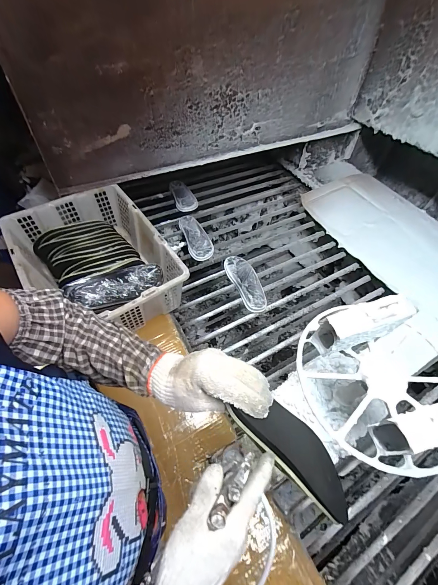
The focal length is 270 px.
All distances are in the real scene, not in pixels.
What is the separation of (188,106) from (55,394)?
896 mm

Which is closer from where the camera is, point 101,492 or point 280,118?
point 101,492

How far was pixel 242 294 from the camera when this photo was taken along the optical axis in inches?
34.49

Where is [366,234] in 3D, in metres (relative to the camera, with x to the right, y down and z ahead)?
(0.576, -0.225, 1.044)

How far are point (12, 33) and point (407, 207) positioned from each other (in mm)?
1405

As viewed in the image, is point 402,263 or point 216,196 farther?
point 216,196

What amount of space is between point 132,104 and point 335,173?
1.087m

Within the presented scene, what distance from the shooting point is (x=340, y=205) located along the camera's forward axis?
3.752ft

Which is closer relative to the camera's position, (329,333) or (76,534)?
(76,534)

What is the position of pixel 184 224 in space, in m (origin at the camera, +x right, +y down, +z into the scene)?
(-0.136, -0.271, 1.060)

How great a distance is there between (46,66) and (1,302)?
65.0 cm

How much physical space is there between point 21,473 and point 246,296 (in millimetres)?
724

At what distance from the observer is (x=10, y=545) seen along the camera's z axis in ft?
0.608

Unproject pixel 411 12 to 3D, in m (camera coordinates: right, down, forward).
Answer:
(0.643, -0.935, 0.894)

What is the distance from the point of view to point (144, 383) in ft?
1.220

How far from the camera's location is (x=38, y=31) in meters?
0.590

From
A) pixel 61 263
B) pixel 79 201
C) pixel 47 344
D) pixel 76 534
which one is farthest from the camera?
pixel 79 201

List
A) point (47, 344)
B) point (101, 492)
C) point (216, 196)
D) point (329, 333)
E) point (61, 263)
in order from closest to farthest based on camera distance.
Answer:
point (101, 492)
point (47, 344)
point (329, 333)
point (61, 263)
point (216, 196)

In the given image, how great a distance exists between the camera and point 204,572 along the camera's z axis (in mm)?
262

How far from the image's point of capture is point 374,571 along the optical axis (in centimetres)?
78.3

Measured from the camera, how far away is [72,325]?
1.313ft

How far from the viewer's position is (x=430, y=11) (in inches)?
33.30

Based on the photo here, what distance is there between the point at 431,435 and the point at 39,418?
0.444 metres
